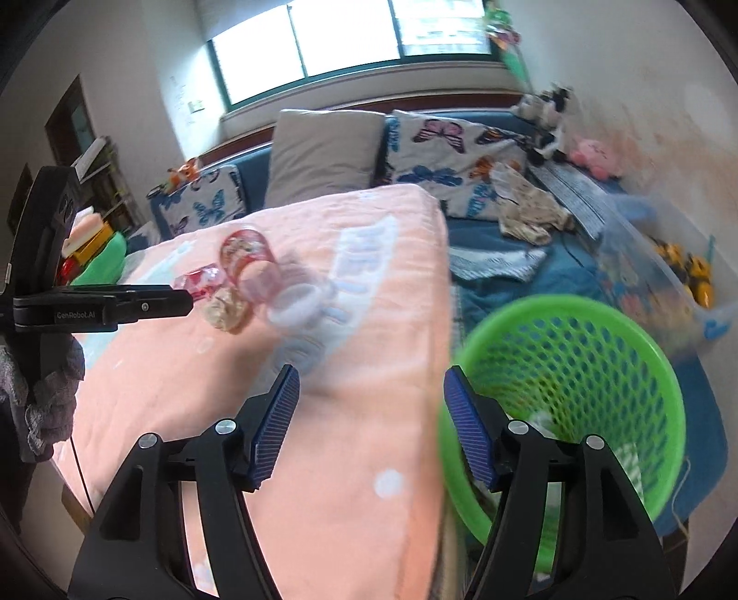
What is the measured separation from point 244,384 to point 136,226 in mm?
2159

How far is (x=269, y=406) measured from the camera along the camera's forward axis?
8.6cm

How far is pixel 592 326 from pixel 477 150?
95.9cm

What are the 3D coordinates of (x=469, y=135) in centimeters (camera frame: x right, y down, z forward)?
(39.5, -65.1, 96.0)

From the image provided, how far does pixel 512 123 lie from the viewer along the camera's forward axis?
97.2cm

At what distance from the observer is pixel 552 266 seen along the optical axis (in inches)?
28.01

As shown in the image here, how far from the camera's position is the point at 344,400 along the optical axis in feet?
0.785

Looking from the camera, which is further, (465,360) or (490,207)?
(490,207)

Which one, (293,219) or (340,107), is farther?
(340,107)

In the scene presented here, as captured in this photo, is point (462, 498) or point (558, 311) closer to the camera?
point (462, 498)

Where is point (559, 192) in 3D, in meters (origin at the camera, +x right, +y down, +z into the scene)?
(0.691, -0.384, 0.825)

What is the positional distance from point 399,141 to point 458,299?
723 millimetres

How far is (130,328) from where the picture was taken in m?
0.402

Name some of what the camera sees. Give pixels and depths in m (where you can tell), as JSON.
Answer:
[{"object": "green mesh basket", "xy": [576, 392]}, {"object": "clear toy bin", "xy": [669, 272]}, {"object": "cup", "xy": [252, 267], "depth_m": 0.293}]

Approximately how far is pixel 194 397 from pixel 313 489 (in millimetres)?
180

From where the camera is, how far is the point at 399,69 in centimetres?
137.0

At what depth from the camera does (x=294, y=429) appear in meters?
0.226

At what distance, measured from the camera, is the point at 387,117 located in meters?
1.045
